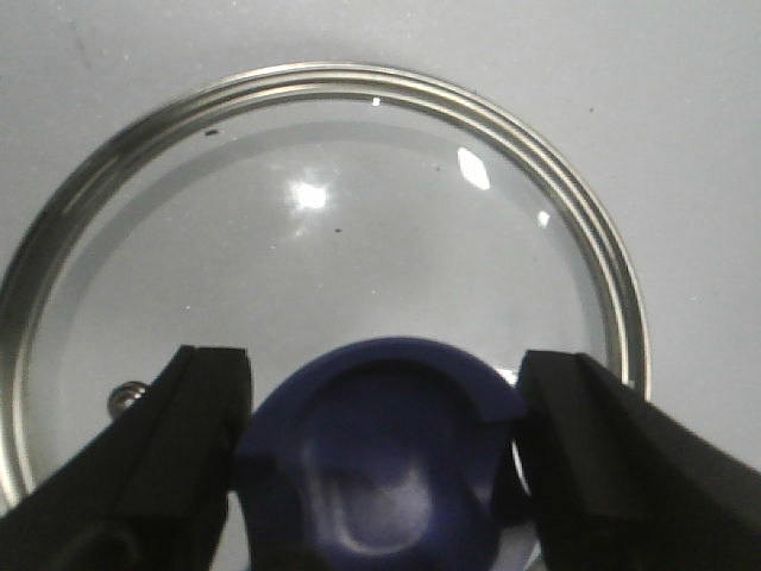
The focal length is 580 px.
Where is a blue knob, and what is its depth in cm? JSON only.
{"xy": [381, 465], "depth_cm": 10.4}
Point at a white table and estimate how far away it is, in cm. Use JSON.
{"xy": [665, 95], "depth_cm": 18.1}
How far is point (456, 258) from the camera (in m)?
0.17
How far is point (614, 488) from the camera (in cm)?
8.2
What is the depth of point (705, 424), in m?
0.19
